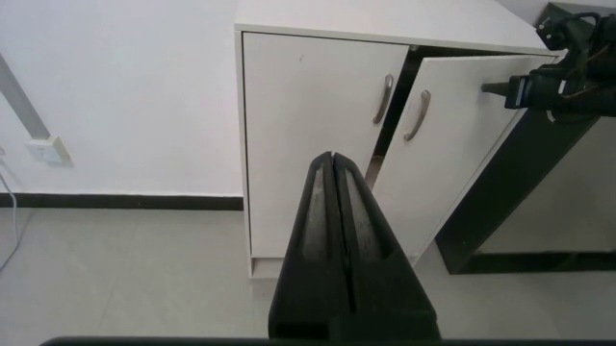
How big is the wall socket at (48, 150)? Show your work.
True size ≈ 10.7 cm
Opposite edges: (31, 153), (65, 148)
Size in pixels = √((65 − 31)² + (153 − 148)²) = 34 px
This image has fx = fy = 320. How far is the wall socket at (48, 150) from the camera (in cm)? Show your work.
Distance from the camera = focal length × true size / size in pixels = 320 × 10.7 / 34 = 100.7 cm
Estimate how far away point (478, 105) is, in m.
0.63
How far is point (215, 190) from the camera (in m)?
1.21
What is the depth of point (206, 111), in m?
0.95
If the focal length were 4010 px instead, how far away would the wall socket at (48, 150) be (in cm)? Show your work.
Distance from the camera = focal length × true size / size in pixels = 4010 × 10.7 / 34 = 1262.0 cm
